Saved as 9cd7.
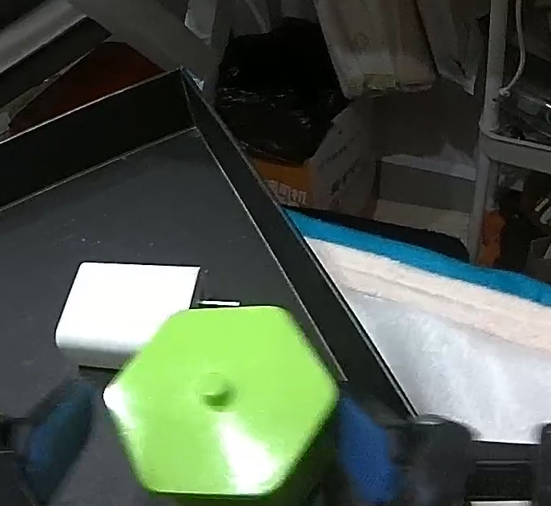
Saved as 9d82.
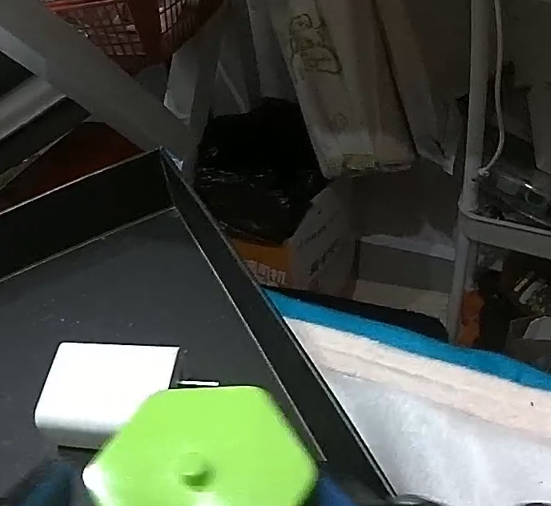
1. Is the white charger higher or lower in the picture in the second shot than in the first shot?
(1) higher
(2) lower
2
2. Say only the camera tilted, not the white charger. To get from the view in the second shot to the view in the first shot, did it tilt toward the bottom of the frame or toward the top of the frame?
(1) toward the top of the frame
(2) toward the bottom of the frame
2
